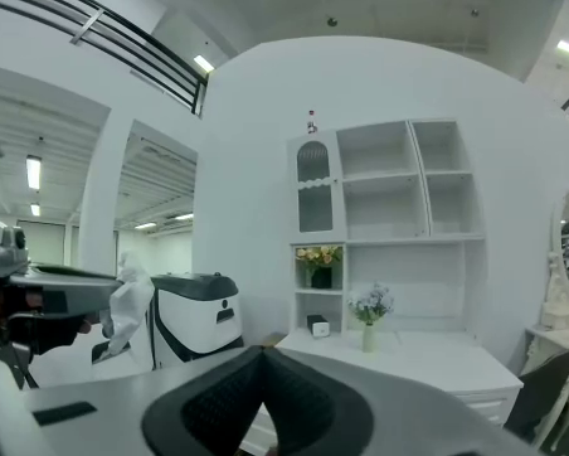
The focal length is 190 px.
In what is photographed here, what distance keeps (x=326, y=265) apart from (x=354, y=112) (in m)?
1.06

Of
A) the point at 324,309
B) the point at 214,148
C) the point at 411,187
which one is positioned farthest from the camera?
the point at 214,148

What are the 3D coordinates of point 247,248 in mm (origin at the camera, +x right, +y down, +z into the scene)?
(-287, 159, 1445)

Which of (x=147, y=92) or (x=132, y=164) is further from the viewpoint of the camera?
(x=132, y=164)

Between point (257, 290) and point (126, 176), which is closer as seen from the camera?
point (257, 290)

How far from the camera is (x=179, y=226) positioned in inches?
179.19

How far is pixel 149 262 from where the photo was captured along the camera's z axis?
5222 millimetres

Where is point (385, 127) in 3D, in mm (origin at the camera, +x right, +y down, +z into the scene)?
(565, -564, 967)

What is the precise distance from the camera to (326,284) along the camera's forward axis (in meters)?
1.02

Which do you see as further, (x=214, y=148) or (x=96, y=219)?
(x=214, y=148)

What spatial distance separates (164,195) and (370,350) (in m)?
4.23

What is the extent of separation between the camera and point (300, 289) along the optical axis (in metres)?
1.01

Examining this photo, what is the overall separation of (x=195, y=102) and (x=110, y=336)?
9.309 ft

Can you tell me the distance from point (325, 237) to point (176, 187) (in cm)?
324.9

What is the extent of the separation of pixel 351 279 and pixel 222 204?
3.966ft

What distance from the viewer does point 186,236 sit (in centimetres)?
459.1

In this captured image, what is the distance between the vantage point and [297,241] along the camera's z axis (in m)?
1.02

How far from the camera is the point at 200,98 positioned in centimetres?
218.2

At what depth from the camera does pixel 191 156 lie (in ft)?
6.35

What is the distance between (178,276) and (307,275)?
2.571ft

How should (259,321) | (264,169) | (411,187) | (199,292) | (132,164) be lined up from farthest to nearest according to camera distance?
(132,164) → (264,169) → (259,321) → (411,187) → (199,292)

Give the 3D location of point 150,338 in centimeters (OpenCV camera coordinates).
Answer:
(-74.3, 60.0, 79.2)

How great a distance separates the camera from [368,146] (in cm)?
115.1
